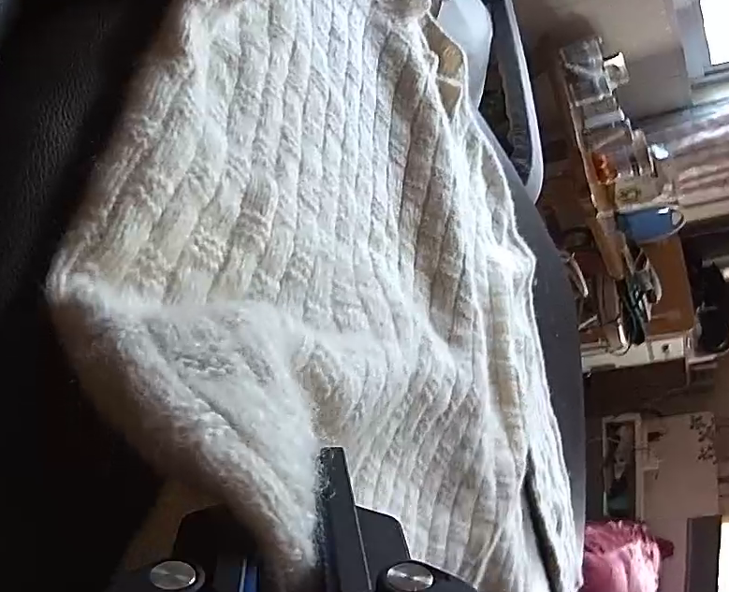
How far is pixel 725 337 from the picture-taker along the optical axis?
2365 millimetres

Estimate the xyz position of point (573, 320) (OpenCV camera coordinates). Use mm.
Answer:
(334, 37, 877)

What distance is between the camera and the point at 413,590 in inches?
2.98

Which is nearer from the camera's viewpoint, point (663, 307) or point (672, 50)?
point (672, 50)

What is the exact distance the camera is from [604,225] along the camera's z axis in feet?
4.528

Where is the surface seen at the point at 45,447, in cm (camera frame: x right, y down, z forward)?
(-9.1, 4.4, 14.4)

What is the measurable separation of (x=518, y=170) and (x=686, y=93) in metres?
1.185

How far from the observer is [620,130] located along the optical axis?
1.353 metres

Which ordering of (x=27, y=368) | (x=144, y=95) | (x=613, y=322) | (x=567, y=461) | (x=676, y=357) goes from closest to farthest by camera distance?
(x=27, y=368) < (x=144, y=95) < (x=567, y=461) < (x=613, y=322) < (x=676, y=357)

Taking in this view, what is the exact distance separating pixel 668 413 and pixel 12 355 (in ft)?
10.491

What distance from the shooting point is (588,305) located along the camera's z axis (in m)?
2.004

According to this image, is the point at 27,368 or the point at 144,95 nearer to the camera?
the point at 27,368

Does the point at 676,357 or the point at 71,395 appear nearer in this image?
the point at 71,395

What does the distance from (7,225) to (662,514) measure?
3.129 meters

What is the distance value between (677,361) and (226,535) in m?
2.956

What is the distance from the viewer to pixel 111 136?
0.173 metres

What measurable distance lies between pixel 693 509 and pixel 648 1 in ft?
7.880

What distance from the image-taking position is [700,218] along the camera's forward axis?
2224 millimetres

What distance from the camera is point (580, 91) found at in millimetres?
1376

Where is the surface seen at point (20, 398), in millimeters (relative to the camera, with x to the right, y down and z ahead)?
(-97, 29, 141)

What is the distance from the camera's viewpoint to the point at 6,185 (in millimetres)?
148

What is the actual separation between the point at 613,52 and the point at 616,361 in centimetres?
147.5

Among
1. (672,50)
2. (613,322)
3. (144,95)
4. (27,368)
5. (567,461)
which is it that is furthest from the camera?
(613,322)
